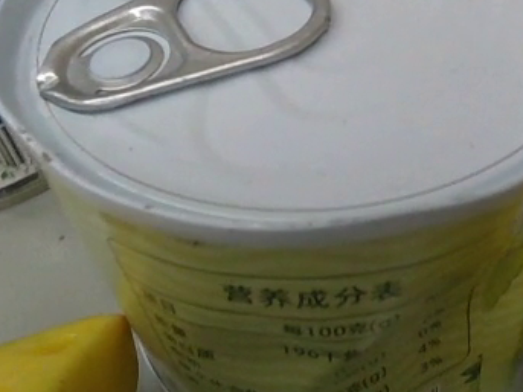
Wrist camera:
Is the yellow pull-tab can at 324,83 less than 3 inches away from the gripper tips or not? Yes
